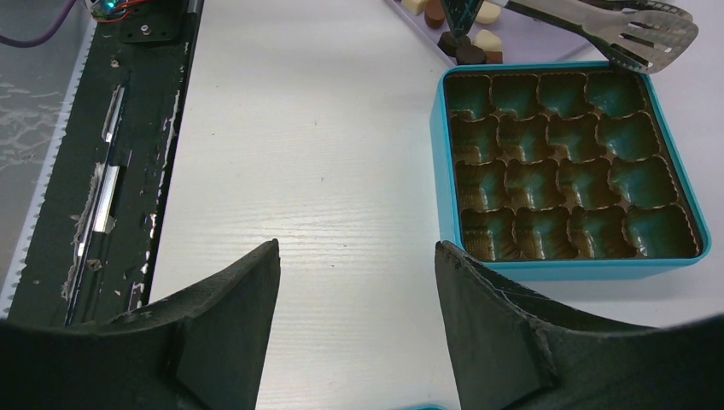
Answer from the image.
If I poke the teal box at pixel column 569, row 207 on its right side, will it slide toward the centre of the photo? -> yes
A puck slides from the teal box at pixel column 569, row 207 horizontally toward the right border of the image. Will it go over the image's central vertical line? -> no
